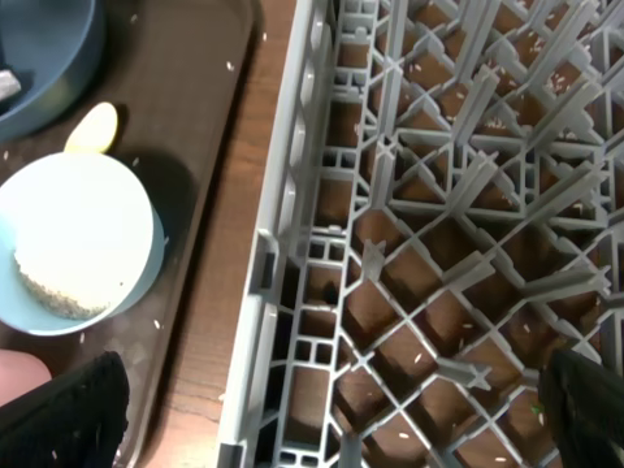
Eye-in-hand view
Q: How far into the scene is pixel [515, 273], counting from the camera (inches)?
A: 10.6 in
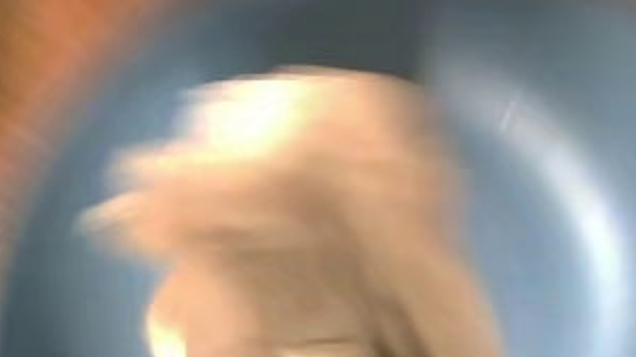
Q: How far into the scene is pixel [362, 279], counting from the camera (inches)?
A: 7.6 in
